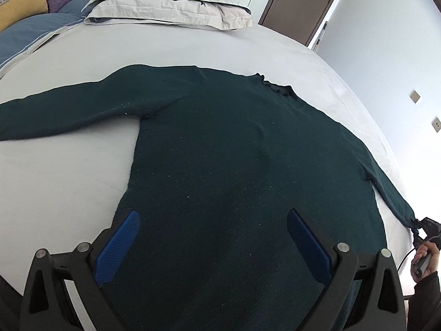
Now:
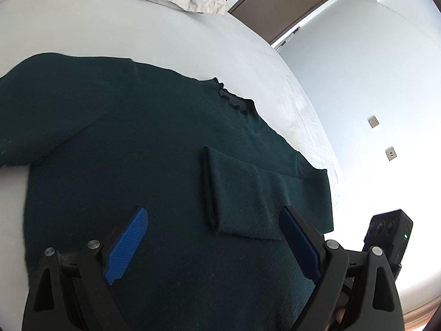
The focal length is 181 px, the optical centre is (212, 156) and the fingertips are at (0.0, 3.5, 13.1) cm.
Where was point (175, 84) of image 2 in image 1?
[229, 79]
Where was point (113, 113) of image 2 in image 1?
[193, 94]
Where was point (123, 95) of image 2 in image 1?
[198, 85]
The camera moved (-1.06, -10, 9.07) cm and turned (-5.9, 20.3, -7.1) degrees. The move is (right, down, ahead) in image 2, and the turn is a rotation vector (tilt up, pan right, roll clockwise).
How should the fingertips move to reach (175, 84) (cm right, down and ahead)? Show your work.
Same point in image 1: (229, 79)
Lens distortion: too large to triangulate
Depth: about 24.9 cm
Right of the camera: about -5.6 cm
Down from the camera: about -10.6 cm
From the fingertips = (right, down, depth) - fingertips = (-5.6, -10.6, 24.9) - (0.0, 3.5, 13.1) = (-5.6, -14.1, 11.8) cm
Is that point where the fingertips would close? no
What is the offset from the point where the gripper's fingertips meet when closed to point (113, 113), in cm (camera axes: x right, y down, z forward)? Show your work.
Same point in image 1: (193, 94)
Lens distortion: significant, but it mostly cancels in the depth
Without the rotation = (193, 94) rotated by (5.9, -20.3, 7.1) degrees = (131, 58)
Disparity in y = 58 - 113 = -55 px
Pixels from centre = 58 - 156 = -98 px
Depth = (focal length * move down - pixels from centre * move ahead) / disparity = (181 * (-10) - (-98) * 9.07) / (-55) = (-1810 - (-888.86)) / (-55) = -921.14 / (-55) = 16.7 cm
Right of the camera: about -10.5 cm
Down from the camera: about -4.5 cm
From the fingertips = (right, down, depth) - fingertips = (-10.5, -4.5, 16.7) - (0.0, 3.5, 13.1) = (-10.5, -8.0, 3.6) cm
Is that point where the fingertips would close? no
